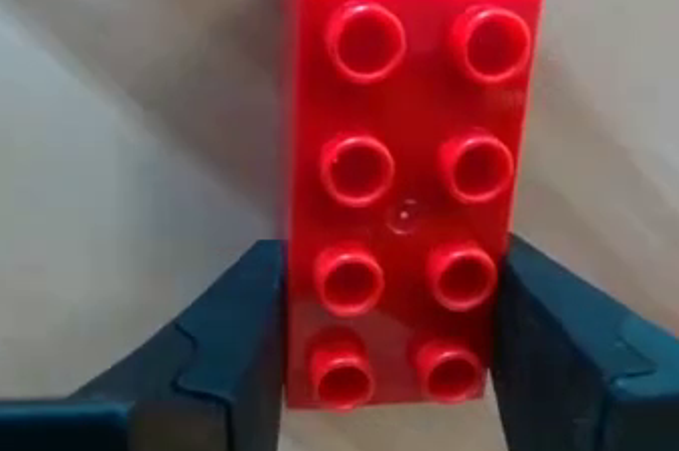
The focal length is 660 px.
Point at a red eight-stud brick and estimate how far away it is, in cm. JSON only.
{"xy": [410, 182], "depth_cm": 8.4}
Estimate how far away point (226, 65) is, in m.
0.10
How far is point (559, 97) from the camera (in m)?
0.11
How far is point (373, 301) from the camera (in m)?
0.09
